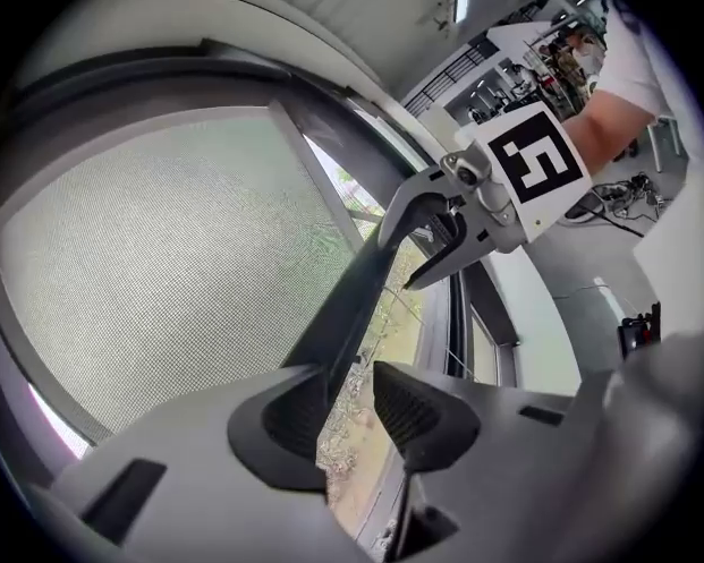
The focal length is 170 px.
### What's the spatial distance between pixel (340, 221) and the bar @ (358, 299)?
51.4 centimeters.

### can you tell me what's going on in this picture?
a fisheye view shows two grippers by a window with a mesh shade, one of them carrying a black and white square marker, with a person's arm and a cluttered room behind.

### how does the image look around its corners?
dark and heavily vignetted

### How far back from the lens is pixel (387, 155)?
41.6 centimeters.

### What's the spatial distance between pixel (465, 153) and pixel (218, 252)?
38.8 centimeters.

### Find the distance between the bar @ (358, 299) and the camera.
13.4 centimeters.

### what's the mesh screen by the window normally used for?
blocking sunlight

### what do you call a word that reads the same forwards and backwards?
it's called a palindrome, like 'level'.

